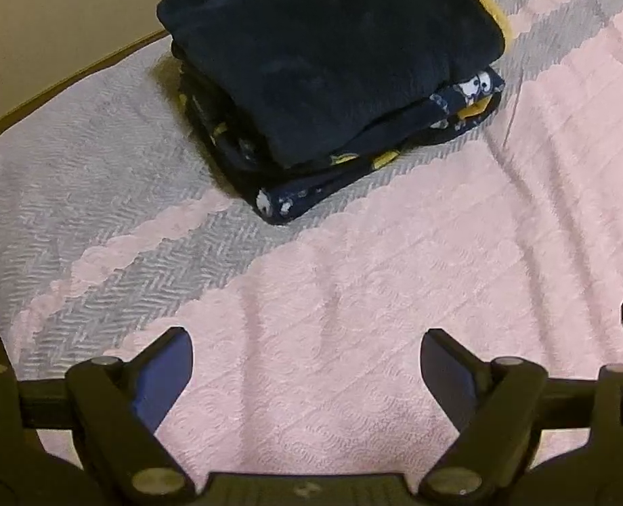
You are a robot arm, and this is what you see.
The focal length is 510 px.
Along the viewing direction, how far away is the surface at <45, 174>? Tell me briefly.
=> 49.9 centimeters, roughly.
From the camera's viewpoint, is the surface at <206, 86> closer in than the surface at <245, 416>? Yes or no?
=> No.
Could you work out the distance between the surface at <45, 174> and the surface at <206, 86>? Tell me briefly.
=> Just about 20.3 centimeters.
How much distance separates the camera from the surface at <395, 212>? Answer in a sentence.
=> The depth is 47.3 centimeters.
